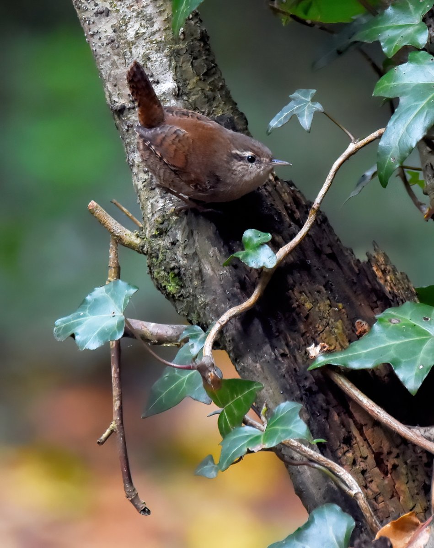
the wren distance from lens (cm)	45.4
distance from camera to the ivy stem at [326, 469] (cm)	35.6
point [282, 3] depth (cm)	48.5
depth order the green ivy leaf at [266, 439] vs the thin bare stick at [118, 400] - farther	thin bare stick
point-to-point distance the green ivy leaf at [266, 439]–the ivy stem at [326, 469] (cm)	3.8
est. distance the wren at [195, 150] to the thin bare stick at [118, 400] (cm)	15.2
